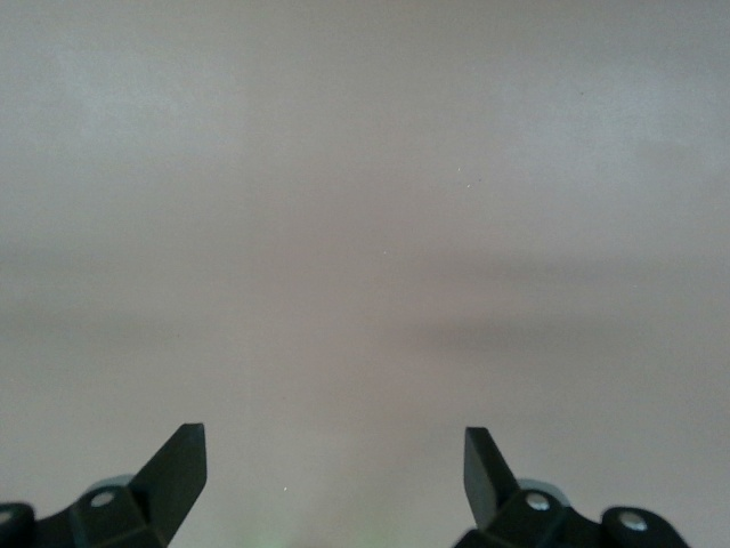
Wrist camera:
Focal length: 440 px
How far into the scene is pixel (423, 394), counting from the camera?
23.1 in
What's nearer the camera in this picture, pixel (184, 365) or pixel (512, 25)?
pixel (512, 25)
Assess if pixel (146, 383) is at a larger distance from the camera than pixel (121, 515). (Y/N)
Y
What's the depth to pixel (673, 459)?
24.7 in
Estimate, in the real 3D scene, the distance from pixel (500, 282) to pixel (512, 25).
11.5 in
